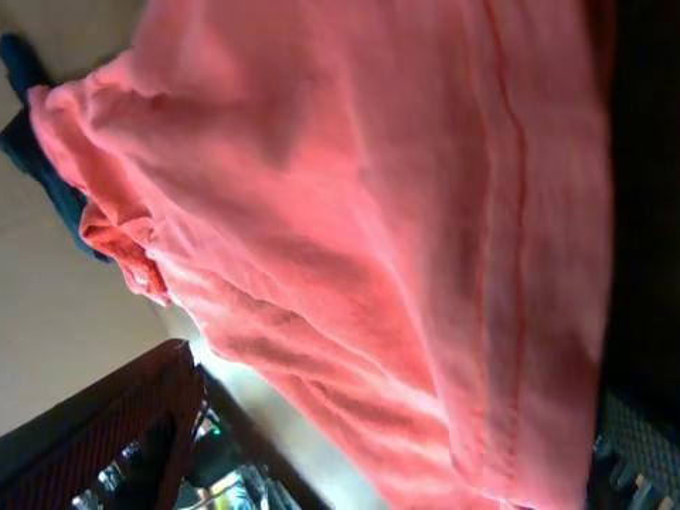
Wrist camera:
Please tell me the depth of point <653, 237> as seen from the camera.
It's 6.1 centimeters away.
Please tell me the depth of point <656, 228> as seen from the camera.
It's 6.0 centimeters away.
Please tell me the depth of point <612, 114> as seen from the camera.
It's 5.9 centimeters away.
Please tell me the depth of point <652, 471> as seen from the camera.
It's 6.5 centimeters away.
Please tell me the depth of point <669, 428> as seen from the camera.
It's 6.1 centimeters away.
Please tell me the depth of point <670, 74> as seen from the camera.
It's 5.1 centimeters away.
